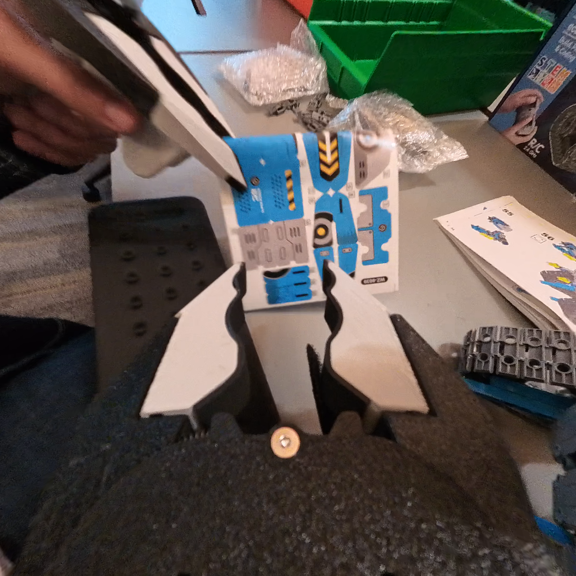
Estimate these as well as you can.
[INFO] which farther the surface at (129, 471) vs the surface at (217, 13): surface at (217, 13)
[INFO] measured depth of the surface at (499, 86) (centimetres): 39.2
[INFO] the surface at (354, 83) depth estimate (centimetres): 33.2
[INFO] farthest of the surface at (466, 212) and the surface at (336, 346): surface at (466, 212)
[INFO] the surface at (366, 88) distance from viewpoint (centimetres): 31.7
[INFO] est. distance the surface at (499, 86) to the surface at (129, 471) (centimetres): 62.5
